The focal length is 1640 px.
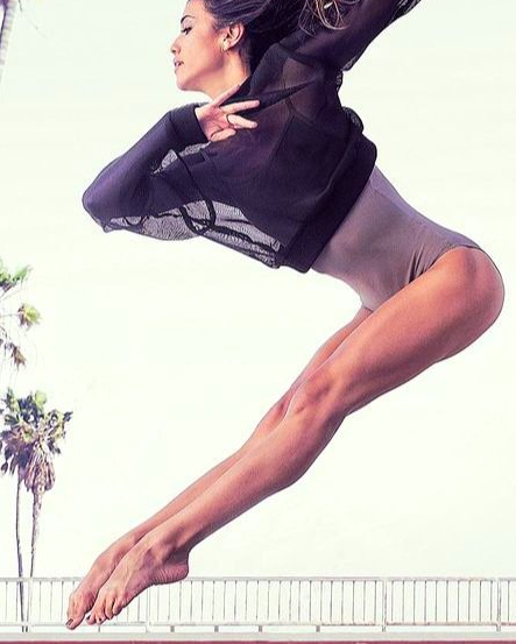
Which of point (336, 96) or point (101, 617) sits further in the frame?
point (336, 96)

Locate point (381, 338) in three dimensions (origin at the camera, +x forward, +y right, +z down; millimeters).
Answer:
(5059, 379, 50)

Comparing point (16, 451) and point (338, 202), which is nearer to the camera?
point (338, 202)

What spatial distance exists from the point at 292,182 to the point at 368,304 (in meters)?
0.50

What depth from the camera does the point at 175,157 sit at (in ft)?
18.5

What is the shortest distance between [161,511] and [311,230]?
3.78ft

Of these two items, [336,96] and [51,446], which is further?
[51,446]

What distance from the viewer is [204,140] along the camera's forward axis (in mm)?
5537

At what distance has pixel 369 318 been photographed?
5.19 meters

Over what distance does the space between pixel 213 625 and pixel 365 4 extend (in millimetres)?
8563

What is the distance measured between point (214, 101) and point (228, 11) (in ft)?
1.59

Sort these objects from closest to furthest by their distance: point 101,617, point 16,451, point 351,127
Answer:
1. point 101,617
2. point 351,127
3. point 16,451

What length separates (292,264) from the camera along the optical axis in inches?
229

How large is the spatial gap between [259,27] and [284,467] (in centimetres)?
179

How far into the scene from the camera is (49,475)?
40971 millimetres

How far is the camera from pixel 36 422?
133ft

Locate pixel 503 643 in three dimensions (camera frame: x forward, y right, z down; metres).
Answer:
(13.20, 1.95, 2.56)

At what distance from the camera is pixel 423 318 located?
5142 mm

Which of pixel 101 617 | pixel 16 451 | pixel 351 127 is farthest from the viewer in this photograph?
pixel 16 451

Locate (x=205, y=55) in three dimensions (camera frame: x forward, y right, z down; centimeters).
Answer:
(596, -19, -97)

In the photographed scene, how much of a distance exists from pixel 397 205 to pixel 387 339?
0.68 meters

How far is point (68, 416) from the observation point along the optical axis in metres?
41.7

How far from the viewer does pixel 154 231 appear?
19.6 ft
